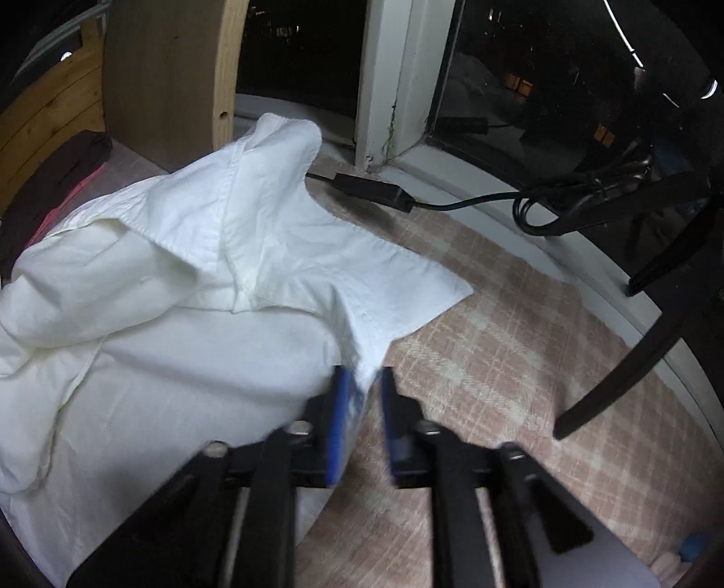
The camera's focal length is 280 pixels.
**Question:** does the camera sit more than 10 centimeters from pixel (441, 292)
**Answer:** Yes.

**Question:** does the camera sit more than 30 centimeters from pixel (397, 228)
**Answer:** No.

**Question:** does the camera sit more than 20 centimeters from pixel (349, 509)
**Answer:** No.

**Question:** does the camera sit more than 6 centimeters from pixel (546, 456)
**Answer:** Yes.

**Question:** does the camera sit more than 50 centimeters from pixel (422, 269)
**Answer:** No.

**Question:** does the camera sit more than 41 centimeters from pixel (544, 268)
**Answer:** No.

